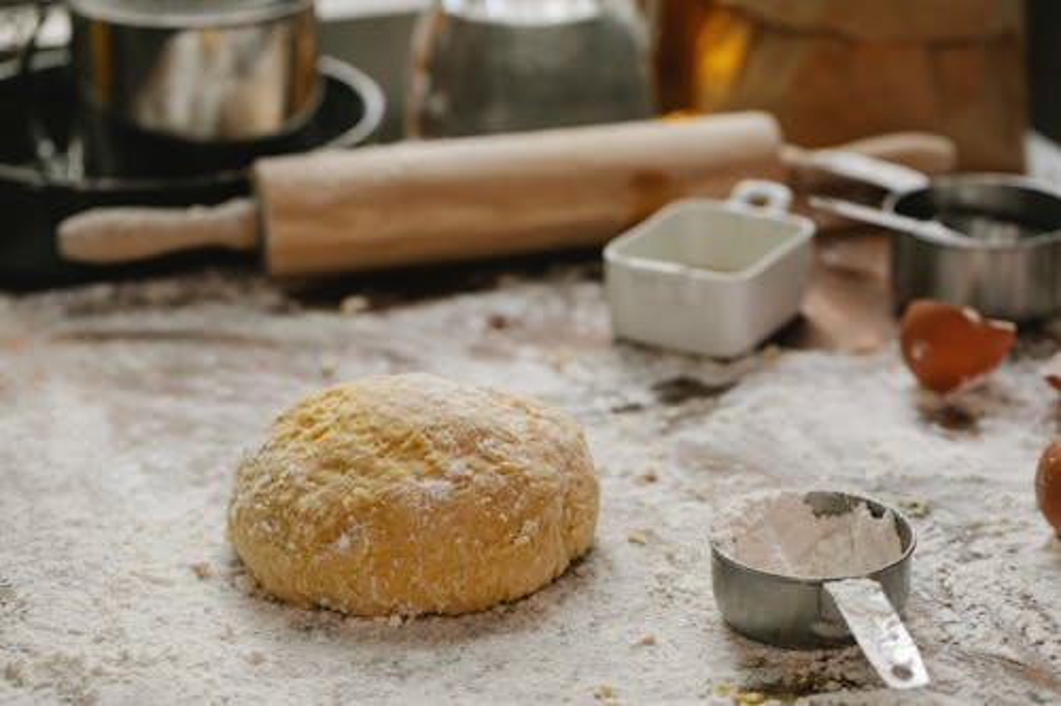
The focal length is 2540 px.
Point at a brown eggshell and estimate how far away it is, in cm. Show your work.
Position in the image: (951, 344)
Opposite edges: (900, 340), (1009, 348)
Apparent span = √((1009 − 900)² + (348 − 340)²) = 109 px
Actual span ≈ 4.4 cm
Distance = focal length × actual span ÷ apparent span = 2540 × 4.4 ÷ 109 = 102.5 cm
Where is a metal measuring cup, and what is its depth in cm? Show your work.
Position in the image: (828, 601)
Opposite edges: (711, 575), (900, 620)
Apparent span = √((900 − 711)² + (620 − 575)²) = 194 px
Actual span ≈ 6.4 cm
Distance = focal length × actual span ÷ apparent span = 2540 × 6.4 ÷ 194 = 83.8 cm
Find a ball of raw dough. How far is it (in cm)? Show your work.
Position in the image: (412, 499)
Opposite edges: (230, 512), (595, 486)
Apparent span = √((595 − 230)² + (512 − 486)²) = 366 px
Actual span ≈ 12.8 cm
Distance = focal length × actual span ÷ apparent span = 2540 × 12.8 ÷ 366 = 88.8 cm
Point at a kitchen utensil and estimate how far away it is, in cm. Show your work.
Position in the image: (461, 196)
Opposite edges: (66, 246), (868, 145)
Apparent span = √((868 − 66)² + (246 − 145)²) = 808 px
Actual span ≈ 37.2 cm
Distance = focal length × actual span ÷ apparent span = 2540 × 37.2 ÷ 808 = 116.9 cm
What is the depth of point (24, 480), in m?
0.980
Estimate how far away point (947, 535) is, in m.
0.927
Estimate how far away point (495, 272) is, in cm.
119.1
